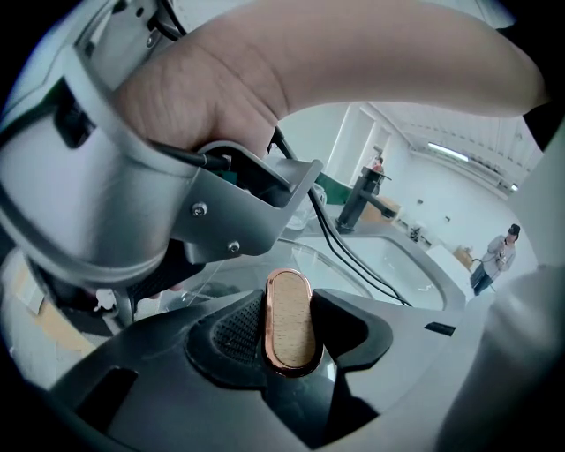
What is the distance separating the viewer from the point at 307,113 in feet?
7.67

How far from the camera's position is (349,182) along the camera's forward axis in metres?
3.70

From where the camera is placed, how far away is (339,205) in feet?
10.53

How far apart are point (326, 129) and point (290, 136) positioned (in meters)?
0.93

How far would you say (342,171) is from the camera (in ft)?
11.21

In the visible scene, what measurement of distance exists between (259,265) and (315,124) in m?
3.36

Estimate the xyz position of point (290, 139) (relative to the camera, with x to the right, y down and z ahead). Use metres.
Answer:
(0.088, -1.827, 2.577)

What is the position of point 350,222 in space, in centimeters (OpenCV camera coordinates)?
(18.9, -0.6, 37.1)

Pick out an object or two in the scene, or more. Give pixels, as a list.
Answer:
- clear glass (303, 217)

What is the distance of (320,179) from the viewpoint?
2.75m

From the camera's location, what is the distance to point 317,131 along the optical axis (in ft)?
8.70

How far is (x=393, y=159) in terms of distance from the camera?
350.4 centimetres

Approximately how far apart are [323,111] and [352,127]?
0.91 metres

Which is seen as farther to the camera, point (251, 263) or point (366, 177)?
point (366, 177)

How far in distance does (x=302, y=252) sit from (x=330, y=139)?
3.55m

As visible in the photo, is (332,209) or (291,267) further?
(332,209)

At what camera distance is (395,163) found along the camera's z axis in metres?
3.60

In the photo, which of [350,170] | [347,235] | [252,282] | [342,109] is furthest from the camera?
[350,170]
